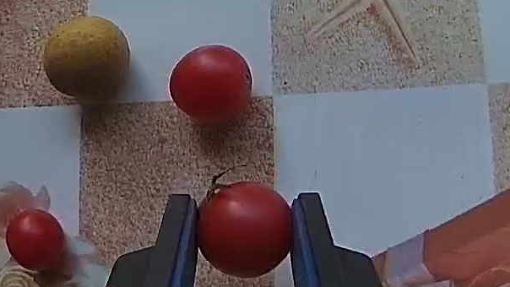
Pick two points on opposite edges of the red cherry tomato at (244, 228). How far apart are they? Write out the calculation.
Physical span: about 2.2 cm
Edge pixels: (244, 181), (244, 277)
Apparent span = 277 - 181 = 96 px
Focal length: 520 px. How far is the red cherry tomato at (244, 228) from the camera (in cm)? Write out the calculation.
Depth = focal length * physical span / apparent span = 520 * 2.2 / 96 = 11.9 cm
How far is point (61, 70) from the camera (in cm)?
15.2
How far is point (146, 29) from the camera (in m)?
0.172
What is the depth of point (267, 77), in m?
0.159
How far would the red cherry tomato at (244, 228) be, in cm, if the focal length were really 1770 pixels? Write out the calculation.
Depth = focal length * physical span / apparent span = 1770 * 2.2 / 96 = 40.6 cm
